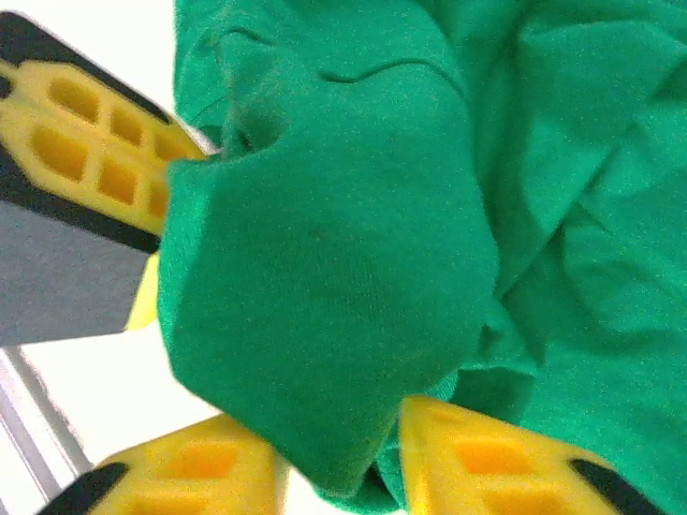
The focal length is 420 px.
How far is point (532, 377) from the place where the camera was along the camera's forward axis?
0.458 feet

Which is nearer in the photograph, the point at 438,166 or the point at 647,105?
the point at 438,166

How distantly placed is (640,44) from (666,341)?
0.09 metres

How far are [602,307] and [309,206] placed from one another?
0.380 feet

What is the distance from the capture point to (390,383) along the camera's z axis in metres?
0.07

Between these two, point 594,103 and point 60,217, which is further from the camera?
point 594,103

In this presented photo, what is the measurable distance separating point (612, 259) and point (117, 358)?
21.4 cm

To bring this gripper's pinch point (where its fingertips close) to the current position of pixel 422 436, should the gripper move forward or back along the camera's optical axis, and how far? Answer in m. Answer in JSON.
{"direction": "back", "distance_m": 0.021}

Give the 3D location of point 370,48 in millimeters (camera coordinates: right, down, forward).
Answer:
(9, -58, 117)

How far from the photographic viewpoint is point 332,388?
0.232 feet

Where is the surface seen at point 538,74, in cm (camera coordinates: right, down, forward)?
(6.7, -6.2, 14.1)

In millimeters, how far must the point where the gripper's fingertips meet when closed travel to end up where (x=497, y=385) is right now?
74

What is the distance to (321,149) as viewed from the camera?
0.08m

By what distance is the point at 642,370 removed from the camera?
128mm

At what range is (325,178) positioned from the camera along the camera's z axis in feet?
0.24

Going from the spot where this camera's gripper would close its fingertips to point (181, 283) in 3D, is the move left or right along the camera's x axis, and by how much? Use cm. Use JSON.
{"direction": "left", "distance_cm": 2.7}

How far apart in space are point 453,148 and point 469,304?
0.04 meters

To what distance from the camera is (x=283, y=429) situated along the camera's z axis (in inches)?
2.79

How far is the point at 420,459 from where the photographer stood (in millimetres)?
71

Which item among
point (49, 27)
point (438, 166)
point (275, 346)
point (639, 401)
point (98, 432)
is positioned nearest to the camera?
point (275, 346)

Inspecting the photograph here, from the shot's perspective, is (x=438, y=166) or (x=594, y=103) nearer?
(x=438, y=166)

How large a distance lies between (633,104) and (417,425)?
0.399ft

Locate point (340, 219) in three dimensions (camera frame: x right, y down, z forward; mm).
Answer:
(0, -7, 71)

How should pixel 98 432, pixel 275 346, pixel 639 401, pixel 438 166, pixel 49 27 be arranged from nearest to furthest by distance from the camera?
1. pixel 275 346
2. pixel 438 166
3. pixel 639 401
4. pixel 98 432
5. pixel 49 27

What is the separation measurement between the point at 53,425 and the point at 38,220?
182 mm

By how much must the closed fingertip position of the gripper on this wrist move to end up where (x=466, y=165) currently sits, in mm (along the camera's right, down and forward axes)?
(30, -58, 12)

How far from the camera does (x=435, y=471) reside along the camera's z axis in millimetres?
62
